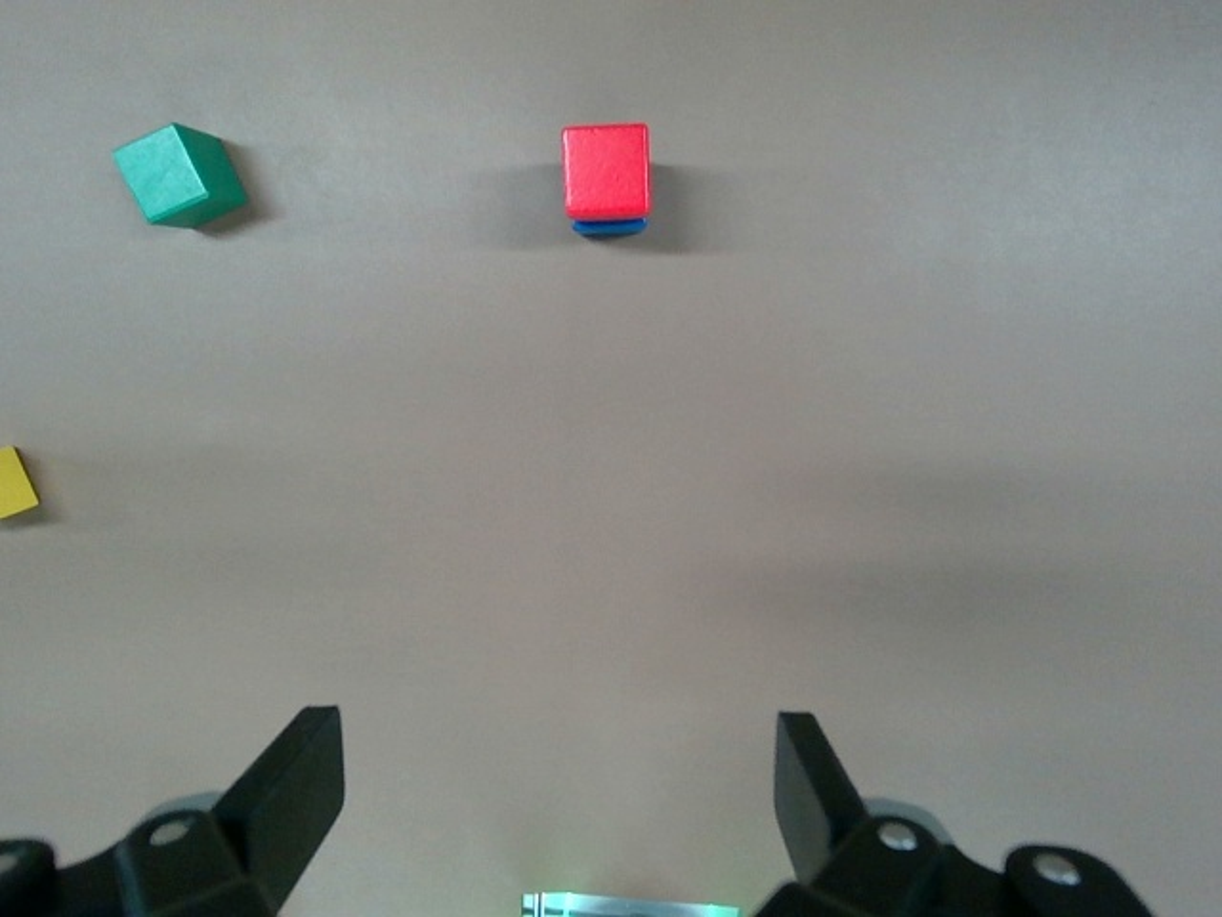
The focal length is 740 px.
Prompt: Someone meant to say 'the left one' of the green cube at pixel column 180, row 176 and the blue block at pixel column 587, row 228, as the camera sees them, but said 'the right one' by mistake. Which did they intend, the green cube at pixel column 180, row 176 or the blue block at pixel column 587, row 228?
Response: the green cube

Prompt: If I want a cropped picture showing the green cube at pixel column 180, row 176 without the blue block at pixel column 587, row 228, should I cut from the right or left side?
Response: right

